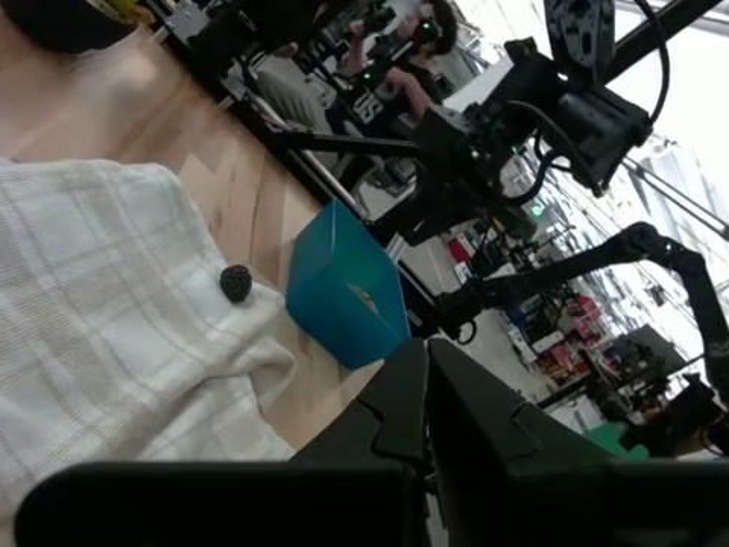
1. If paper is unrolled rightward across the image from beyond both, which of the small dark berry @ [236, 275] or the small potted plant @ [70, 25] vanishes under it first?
the small potted plant
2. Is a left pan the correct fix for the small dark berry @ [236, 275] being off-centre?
yes
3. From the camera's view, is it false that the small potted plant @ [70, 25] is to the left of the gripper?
no
